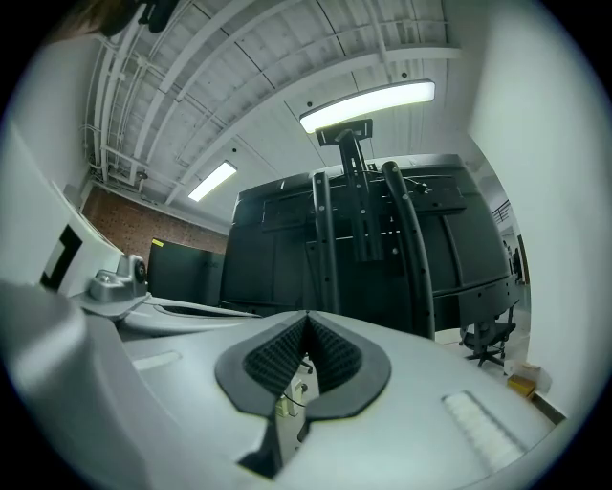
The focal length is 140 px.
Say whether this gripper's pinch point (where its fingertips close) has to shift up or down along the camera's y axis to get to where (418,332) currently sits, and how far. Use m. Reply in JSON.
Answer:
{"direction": "down", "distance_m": 0.139}

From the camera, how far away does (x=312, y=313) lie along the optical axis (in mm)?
104

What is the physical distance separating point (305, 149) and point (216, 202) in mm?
2232

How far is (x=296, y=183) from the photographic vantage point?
61.8 centimetres

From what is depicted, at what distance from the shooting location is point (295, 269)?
0.462m

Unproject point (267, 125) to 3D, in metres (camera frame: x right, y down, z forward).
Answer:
(-0.489, -1.333, 1.361)

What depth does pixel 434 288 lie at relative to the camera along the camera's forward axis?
31.0 centimetres

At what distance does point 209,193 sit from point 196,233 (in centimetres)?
117.9

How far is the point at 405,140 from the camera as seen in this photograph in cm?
144.0

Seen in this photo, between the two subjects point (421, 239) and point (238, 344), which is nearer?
point (238, 344)

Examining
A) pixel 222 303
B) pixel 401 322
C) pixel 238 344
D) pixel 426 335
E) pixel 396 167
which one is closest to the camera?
pixel 238 344

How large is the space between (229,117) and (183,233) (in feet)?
8.966

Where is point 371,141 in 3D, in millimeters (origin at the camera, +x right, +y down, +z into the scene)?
(790, -1289, 1547)

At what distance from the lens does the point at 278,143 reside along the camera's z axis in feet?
5.281

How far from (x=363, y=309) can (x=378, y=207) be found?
0.900 feet

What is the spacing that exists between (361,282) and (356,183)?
0.949ft

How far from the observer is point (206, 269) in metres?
0.638

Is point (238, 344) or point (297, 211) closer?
point (238, 344)

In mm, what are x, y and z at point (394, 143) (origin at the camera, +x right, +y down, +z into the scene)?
(1112, -1297, 1518)

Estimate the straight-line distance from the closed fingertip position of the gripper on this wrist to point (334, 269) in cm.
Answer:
22.1

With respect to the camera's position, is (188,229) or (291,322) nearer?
(291,322)

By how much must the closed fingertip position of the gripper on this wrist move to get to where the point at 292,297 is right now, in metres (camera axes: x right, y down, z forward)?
(-0.048, 0.121, 0.326)

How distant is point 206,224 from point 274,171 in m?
2.367

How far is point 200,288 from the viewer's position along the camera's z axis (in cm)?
59.1

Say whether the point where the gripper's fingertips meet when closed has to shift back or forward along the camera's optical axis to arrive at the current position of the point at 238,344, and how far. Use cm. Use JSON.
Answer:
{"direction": "back", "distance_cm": 5.3}

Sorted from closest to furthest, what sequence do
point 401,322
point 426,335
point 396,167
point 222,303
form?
1. point 426,335
2. point 401,322
3. point 396,167
4. point 222,303

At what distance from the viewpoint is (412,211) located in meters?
0.295
